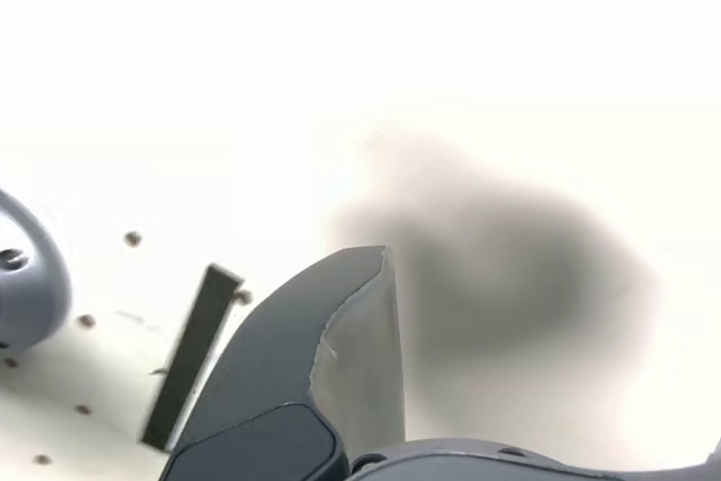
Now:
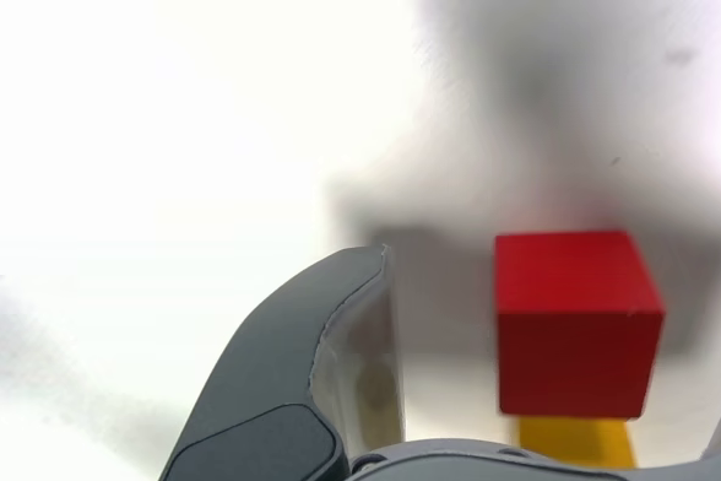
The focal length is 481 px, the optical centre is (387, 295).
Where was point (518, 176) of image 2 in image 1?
out of view
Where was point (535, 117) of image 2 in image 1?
out of view
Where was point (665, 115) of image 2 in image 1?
out of view
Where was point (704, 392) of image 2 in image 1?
out of view
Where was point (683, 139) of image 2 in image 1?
out of view
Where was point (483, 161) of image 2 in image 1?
out of view
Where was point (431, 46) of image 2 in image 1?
out of view
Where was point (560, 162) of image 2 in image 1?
out of view
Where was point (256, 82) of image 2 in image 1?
out of view
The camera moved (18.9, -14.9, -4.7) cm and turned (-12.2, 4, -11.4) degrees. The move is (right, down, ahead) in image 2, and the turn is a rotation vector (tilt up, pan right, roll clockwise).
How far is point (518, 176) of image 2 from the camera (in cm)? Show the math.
In image 1: out of view, so can't triangulate
Depth by eye ≈ 13.9 cm
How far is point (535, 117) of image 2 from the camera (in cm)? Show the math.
In image 1: out of view, so can't triangulate
Depth by eye ≈ 12.8 cm
